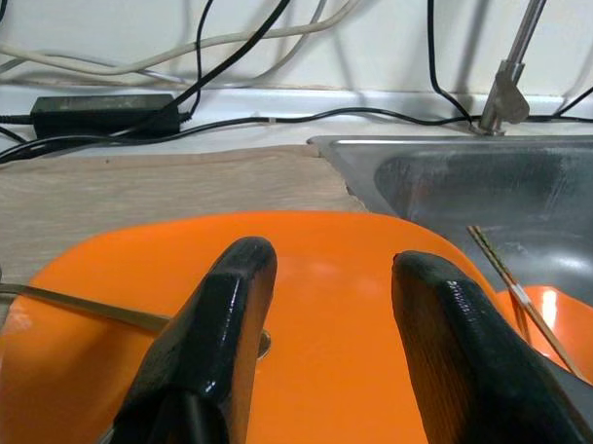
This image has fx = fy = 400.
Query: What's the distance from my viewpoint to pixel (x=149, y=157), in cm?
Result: 35.8 cm.
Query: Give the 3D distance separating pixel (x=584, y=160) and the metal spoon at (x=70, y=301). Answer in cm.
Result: I'd say 61.9 cm.
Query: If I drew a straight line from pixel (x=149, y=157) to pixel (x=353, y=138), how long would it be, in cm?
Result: Just about 22.2 cm.
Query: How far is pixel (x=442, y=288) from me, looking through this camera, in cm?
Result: Around 7.4 cm.
